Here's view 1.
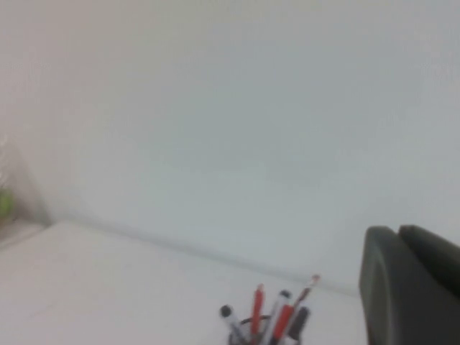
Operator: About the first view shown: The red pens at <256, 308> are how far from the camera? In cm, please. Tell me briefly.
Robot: About 57.1 cm.
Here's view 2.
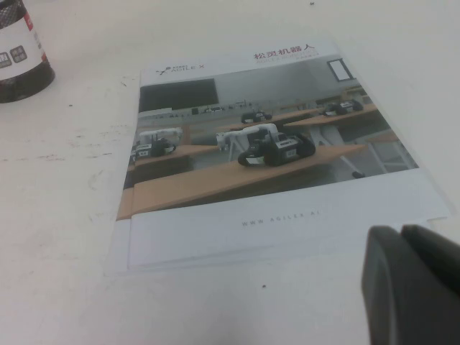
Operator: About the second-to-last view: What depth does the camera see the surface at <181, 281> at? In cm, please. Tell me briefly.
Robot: It's 78.8 cm away.
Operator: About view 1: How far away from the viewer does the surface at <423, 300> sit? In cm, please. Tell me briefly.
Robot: 7.7 cm or so.
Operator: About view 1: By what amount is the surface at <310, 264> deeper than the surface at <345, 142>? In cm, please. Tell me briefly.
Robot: The gap is 12.2 cm.
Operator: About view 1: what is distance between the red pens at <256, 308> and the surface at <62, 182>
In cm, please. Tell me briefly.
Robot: It comes to 59.6 cm.
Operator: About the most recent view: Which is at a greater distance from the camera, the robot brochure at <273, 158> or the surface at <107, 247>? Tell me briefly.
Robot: The robot brochure at <273, 158> sits farther back.
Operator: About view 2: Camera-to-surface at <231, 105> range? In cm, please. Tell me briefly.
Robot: Maybe 42.2 cm.
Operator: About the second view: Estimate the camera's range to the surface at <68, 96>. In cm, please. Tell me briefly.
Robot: The surface at <68, 96> sits about 47.9 cm away.
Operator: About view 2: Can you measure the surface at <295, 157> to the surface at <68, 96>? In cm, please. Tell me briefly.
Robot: 27.2 cm or so.
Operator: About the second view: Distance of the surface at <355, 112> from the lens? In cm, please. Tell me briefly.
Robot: Approximately 38.5 cm.
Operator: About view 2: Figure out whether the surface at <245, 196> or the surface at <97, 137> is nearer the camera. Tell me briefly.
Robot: It's the surface at <245, 196>.
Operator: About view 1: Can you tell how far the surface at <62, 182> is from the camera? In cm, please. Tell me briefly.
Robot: It's about 97.7 cm away.
